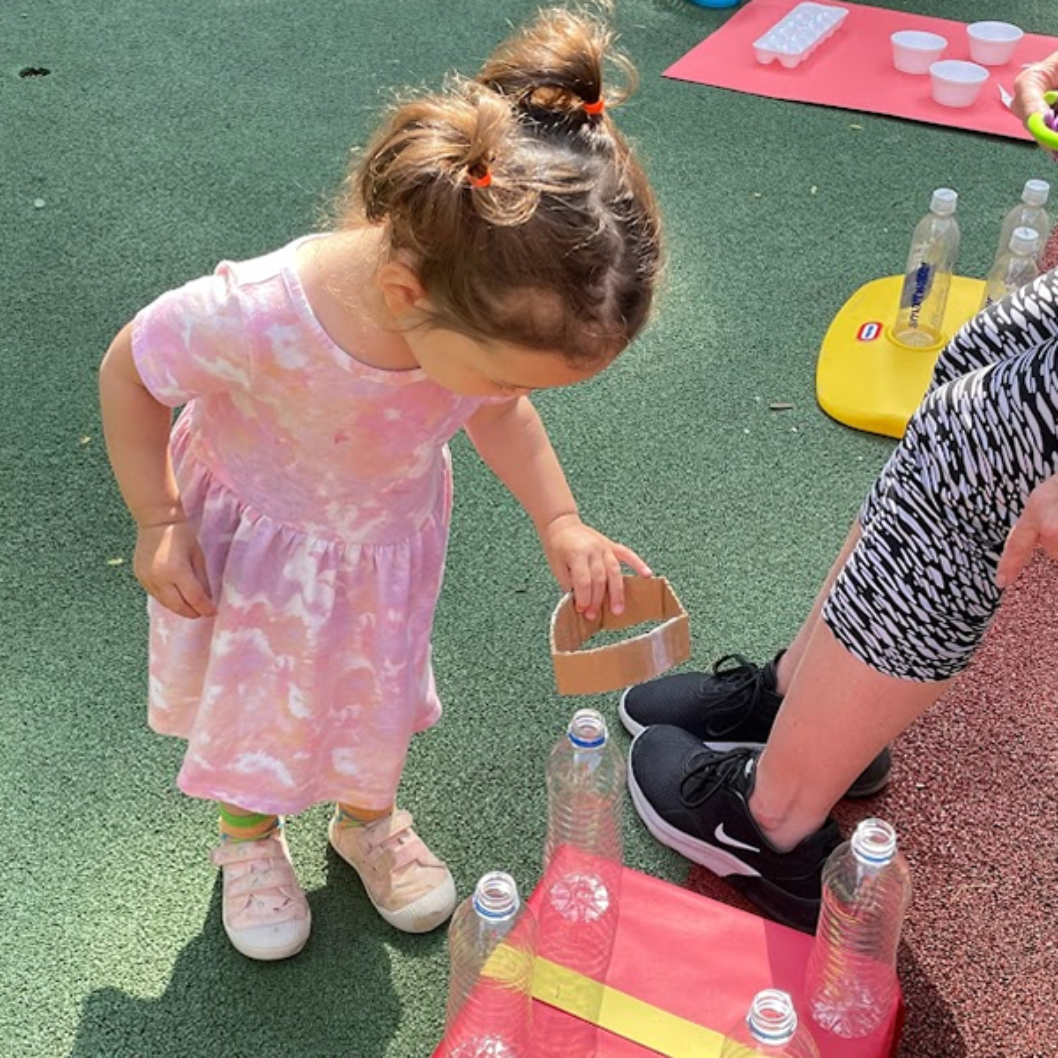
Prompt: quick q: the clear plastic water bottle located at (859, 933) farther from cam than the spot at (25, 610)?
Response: Nope

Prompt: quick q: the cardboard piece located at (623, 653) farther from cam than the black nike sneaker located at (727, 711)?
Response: Nope

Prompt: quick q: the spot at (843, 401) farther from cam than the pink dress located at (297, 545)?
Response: Yep

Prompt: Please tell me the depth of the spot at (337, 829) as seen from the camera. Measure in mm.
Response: 1867 millimeters

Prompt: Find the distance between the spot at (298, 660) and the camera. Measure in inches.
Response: 66.0 inches

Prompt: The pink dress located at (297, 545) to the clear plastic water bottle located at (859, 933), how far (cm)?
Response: 54.0 centimeters

